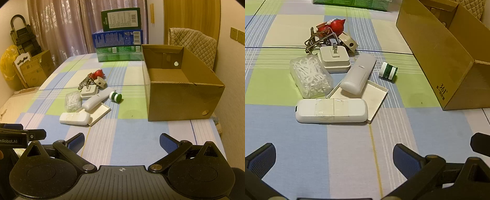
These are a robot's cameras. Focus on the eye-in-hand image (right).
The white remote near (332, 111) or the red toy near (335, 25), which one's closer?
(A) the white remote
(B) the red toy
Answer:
(A) the white remote
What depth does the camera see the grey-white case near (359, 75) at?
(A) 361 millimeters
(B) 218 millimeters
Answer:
(A) 361 millimeters
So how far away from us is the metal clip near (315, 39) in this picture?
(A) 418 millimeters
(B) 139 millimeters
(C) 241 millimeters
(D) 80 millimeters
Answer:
(A) 418 millimeters
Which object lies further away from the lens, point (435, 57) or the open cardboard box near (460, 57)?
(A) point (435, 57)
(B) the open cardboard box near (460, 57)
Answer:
(A) point (435, 57)
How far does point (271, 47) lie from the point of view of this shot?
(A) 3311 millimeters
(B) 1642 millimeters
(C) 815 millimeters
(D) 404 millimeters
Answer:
(D) 404 millimeters
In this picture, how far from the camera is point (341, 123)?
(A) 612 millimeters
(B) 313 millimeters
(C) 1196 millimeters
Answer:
(B) 313 millimeters
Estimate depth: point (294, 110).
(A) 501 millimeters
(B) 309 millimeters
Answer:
(B) 309 millimeters
